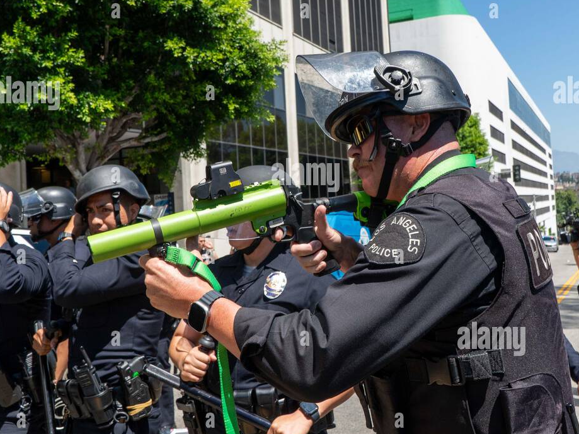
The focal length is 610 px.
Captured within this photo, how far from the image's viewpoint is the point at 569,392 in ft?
5.58

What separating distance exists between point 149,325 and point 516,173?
30.8 m

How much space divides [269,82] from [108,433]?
12683mm

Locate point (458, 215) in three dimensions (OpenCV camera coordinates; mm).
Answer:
(412, -3, 1473)

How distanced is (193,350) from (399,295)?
5.97ft

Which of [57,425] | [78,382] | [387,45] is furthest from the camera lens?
[387,45]

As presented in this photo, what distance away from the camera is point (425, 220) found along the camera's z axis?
4.77 feet

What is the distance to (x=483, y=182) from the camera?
1607 mm

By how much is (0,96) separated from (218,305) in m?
11.2

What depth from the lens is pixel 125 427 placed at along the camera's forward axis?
132 inches

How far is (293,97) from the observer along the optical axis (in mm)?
25146

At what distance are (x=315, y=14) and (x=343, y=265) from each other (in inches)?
1025

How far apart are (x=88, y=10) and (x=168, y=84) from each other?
91.3 inches

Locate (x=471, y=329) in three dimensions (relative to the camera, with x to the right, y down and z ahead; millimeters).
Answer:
(450, 279, 1499)

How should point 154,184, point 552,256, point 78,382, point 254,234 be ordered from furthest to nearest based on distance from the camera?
point 552,256, point 154,184, point 78,382, point 254,234

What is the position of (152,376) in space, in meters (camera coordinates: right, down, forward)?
(-0.75, 0.87, 3.36)

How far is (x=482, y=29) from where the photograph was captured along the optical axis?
229 ft

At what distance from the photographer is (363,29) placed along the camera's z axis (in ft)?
106

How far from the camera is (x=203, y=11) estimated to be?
13.1 m

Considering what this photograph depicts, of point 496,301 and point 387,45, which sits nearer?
point 496,301

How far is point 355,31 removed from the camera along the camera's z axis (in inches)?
1224

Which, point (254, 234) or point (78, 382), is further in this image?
point (78, 382)

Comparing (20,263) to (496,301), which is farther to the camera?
(20,263)
